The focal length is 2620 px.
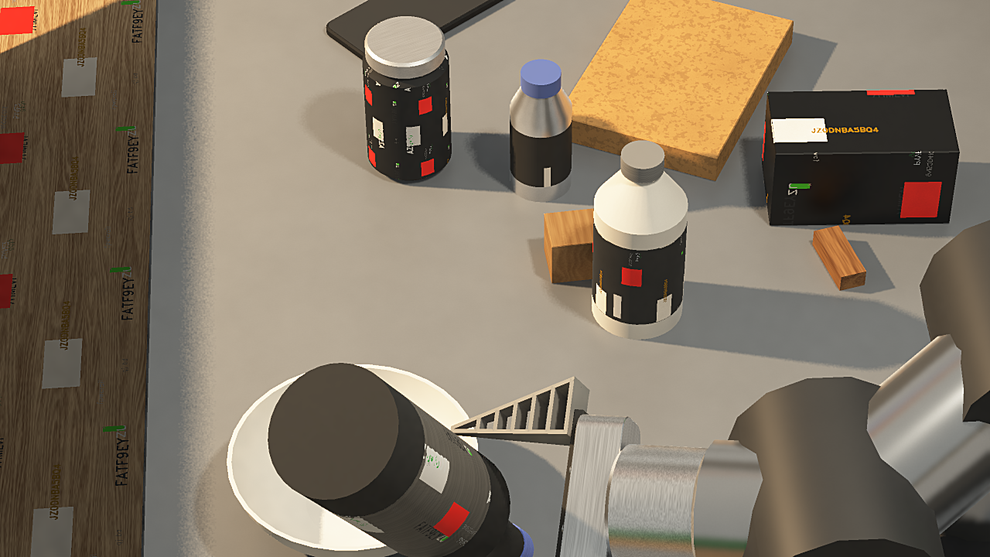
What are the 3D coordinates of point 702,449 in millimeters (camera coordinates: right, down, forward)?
(117, 96, 1478)

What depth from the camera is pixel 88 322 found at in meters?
2.749

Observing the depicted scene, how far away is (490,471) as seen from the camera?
1.540m

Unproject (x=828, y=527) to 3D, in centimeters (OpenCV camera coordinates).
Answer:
(17.6, 13.1, 138.3)

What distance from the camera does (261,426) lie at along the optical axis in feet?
5.802

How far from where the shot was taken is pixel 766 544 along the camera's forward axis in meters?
1.405

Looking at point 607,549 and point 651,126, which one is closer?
point 607,549

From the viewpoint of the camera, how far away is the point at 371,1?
2150 mm

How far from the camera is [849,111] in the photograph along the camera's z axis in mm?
1944

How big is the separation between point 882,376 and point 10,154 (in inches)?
54.56

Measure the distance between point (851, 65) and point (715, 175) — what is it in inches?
7.17

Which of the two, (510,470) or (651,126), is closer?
(510,470)

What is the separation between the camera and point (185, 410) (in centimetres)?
183.0

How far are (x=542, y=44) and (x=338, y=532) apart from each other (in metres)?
0.540

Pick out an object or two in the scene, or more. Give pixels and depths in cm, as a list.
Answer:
- block (839, 257): 191.4 cm

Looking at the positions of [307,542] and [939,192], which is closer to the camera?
[307,542]

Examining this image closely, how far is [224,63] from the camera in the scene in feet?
6.912

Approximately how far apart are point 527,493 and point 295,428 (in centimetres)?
38.5
